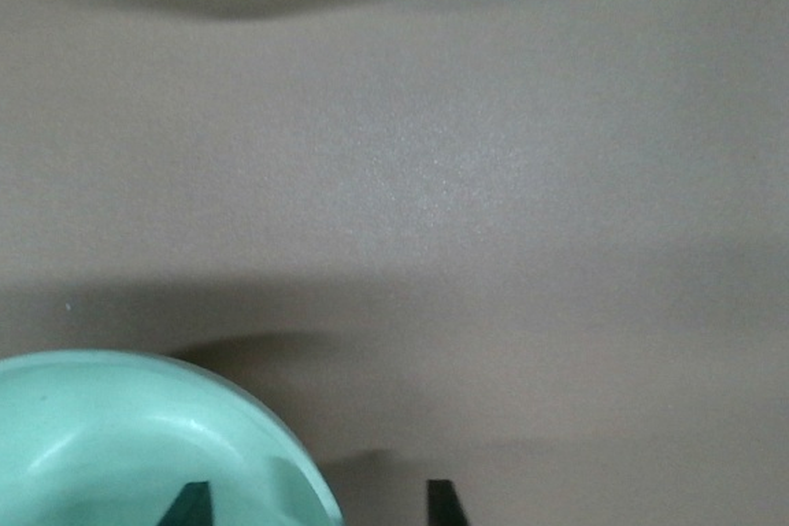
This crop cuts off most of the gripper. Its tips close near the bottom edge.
Ignoring left-right and up-down, how far ahead of the fingers along the gripper's pointing direction is the green bowl at (77, 486)? Reply in plain English.

0.2 in in the pointing direction.

how far to strafe and how far to raise or lower to aim at the green bowl at (77, 486)
Reply in plain English.

Roughly 3.1 in left and 0.1 in up.

